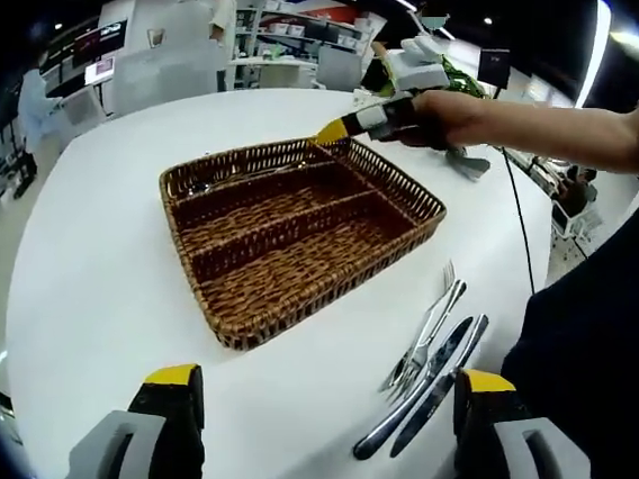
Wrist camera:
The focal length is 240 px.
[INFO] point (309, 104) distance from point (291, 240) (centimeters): 69.7
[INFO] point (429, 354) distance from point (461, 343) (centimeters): 5.5
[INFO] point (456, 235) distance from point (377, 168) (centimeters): 18.8
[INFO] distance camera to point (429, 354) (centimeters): 21.3
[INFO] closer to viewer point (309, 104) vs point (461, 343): point (461, 343)
